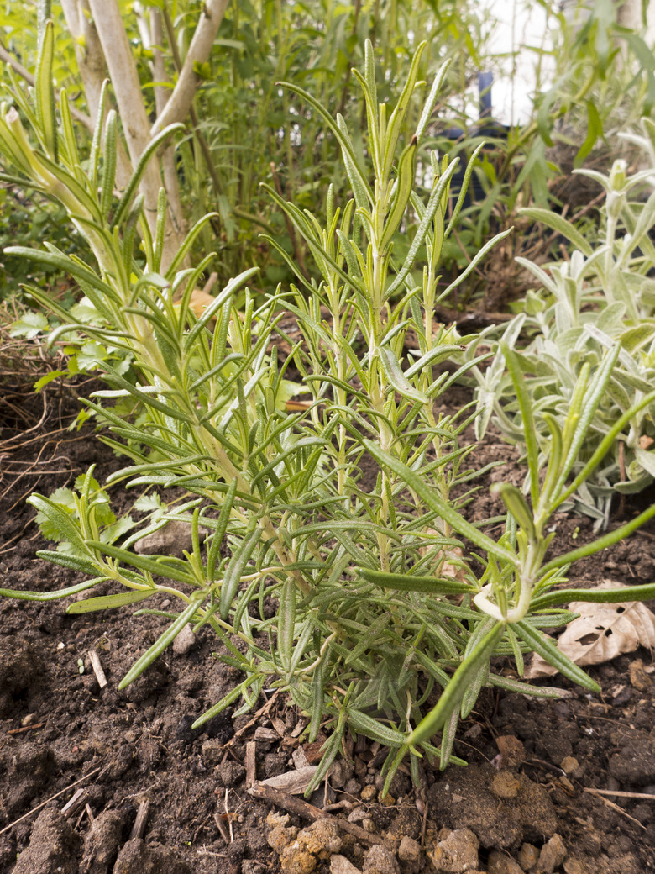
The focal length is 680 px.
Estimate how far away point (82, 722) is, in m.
0.268
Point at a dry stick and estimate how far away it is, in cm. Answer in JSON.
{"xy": [309, 811], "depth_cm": 23.5}
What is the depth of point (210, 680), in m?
0.279
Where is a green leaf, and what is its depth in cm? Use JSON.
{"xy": [526, 419], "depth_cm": 13.9}
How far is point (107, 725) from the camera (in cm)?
26.5
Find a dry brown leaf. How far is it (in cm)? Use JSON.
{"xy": [292, 780], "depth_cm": 24.5}
